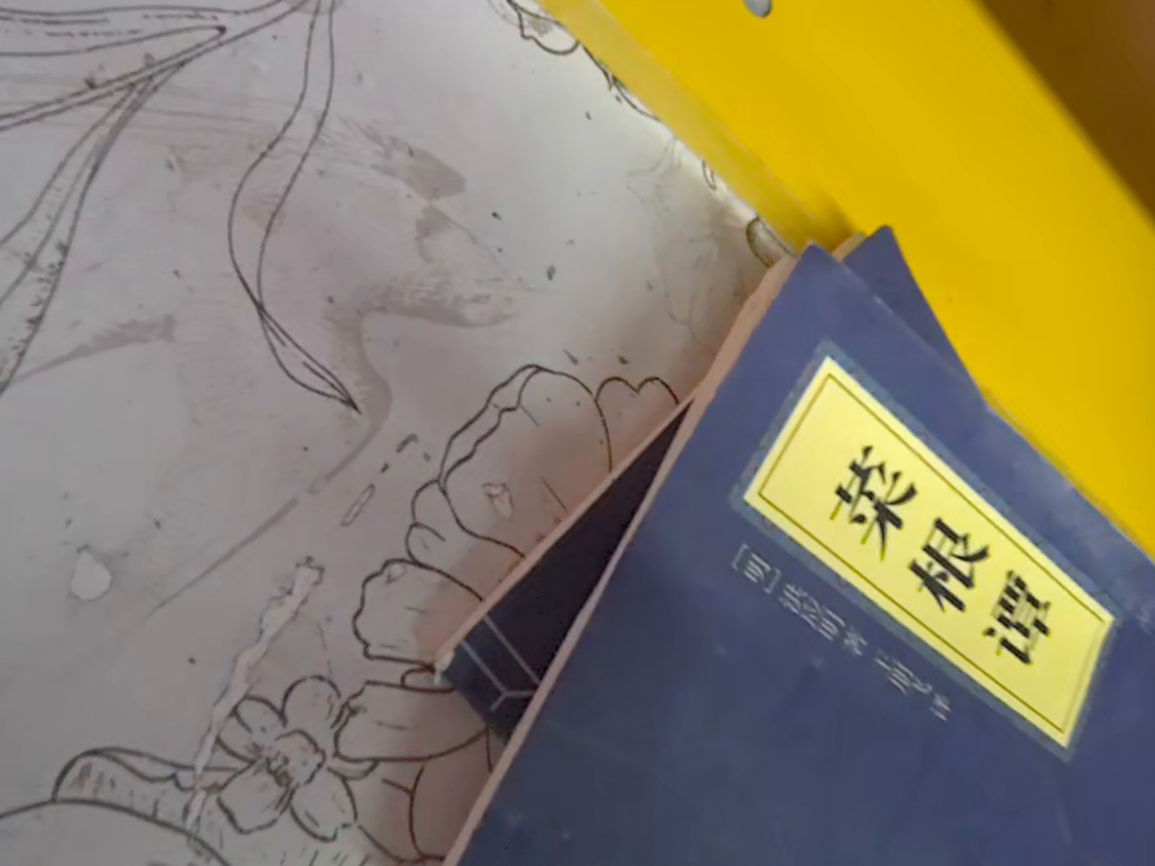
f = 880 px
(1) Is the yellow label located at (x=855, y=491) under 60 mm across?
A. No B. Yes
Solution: B
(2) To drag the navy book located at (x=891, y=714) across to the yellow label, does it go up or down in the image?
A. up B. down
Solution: A
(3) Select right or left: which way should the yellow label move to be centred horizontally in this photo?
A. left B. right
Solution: A
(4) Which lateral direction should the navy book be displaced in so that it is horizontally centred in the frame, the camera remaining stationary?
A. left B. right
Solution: A
